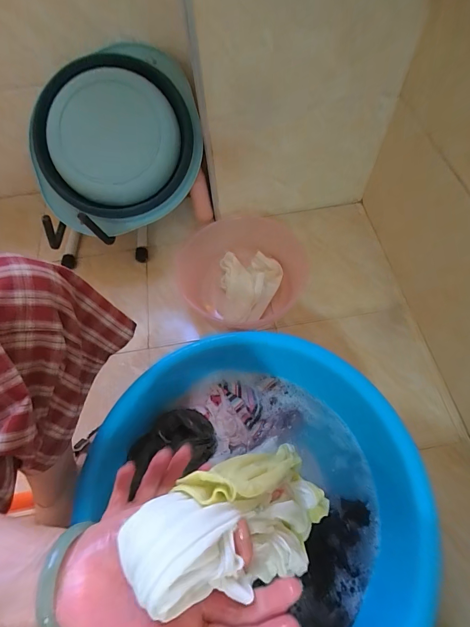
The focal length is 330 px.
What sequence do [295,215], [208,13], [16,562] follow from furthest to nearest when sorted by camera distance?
[295,215], [208,13], [16,562]

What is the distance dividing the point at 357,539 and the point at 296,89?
82.5 centimetres

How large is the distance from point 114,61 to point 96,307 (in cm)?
57.5

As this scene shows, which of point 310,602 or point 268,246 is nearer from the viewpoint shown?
point 310,602

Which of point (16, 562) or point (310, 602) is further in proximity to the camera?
point (310, 602)

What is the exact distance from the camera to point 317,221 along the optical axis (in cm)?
91.3

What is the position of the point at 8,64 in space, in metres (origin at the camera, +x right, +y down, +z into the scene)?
(-0.491, -0.538, 0.711)

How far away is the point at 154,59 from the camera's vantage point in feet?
2.322

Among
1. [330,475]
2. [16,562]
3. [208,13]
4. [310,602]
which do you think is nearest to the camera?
[16,562]

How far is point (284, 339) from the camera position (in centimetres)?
56.1

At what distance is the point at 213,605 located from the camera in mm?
224

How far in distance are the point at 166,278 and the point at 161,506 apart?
675 mm

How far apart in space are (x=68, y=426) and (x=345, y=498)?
0.451m

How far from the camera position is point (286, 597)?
0.681 ft

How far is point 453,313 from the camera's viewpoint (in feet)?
1.896

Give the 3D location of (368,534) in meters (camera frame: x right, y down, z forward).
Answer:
(0.211, 0.350, 0.521)

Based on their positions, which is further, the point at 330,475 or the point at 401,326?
the point at 401,326

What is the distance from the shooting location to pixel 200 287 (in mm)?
839

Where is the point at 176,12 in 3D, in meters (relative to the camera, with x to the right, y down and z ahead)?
(-0.122, -0.628, 0.687)

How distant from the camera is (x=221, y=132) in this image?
28.20 inches

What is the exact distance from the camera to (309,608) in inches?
18.61

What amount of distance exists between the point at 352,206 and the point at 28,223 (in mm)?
965

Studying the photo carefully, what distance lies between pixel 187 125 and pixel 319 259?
443 mm
